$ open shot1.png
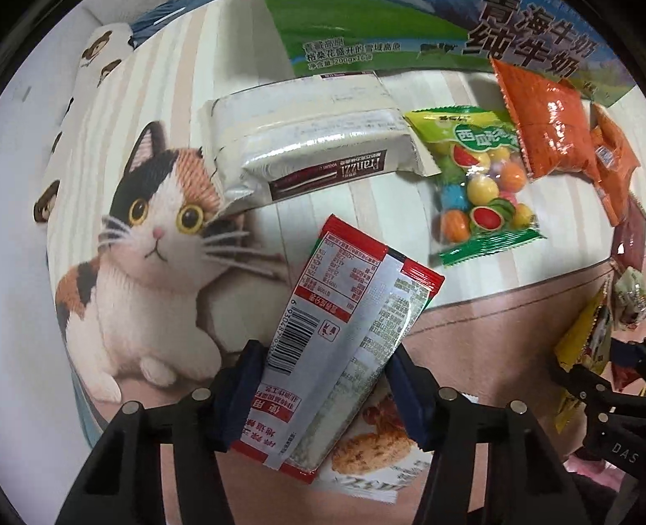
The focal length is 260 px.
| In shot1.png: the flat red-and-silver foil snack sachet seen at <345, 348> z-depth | 9.5 cm |
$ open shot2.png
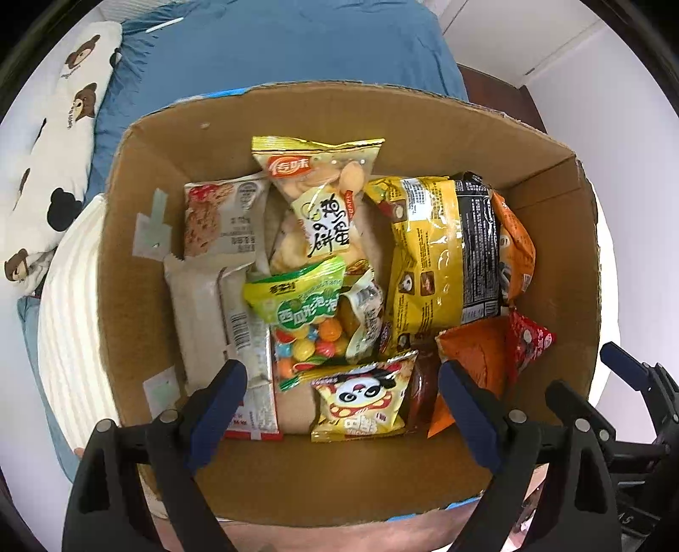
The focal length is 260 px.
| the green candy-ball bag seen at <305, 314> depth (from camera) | 17.2 cm |
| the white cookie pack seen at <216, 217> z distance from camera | 17.5 cm |
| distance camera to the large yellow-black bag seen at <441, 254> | 17.0 cm |
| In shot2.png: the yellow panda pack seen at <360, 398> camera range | 17.6 cm |
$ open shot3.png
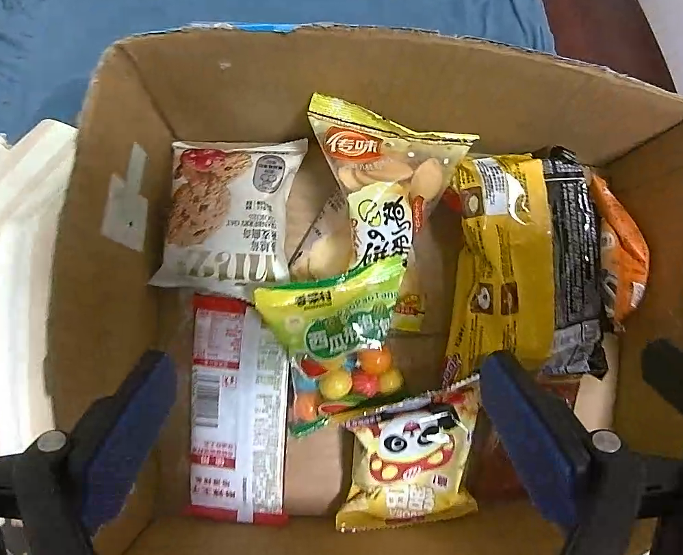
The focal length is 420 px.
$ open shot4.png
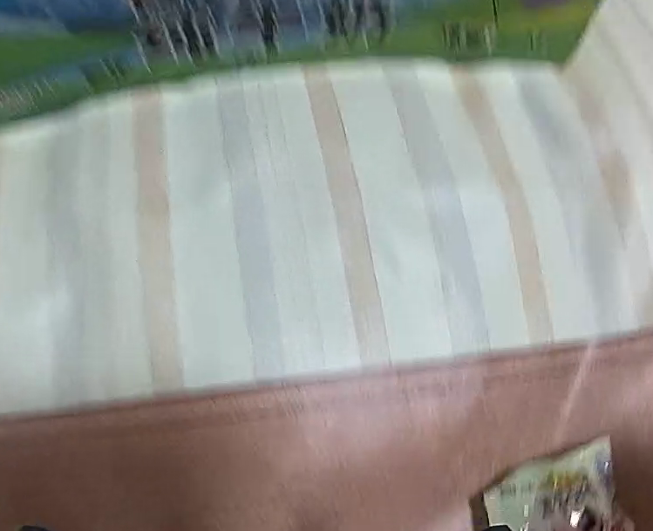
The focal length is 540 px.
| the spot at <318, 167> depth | 22.0 cm |
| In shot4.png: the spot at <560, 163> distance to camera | 23.3 cm |
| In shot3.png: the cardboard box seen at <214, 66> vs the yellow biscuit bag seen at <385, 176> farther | The yellow biscuit bag |
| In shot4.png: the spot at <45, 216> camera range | 20.1 cm |
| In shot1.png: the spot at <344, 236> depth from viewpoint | 9.7 cm |
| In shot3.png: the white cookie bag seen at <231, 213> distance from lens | 21.4 cm |
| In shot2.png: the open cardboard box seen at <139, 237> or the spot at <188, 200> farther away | The spot at <188, 200> |
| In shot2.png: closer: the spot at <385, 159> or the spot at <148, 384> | The spot at <148, 384> |
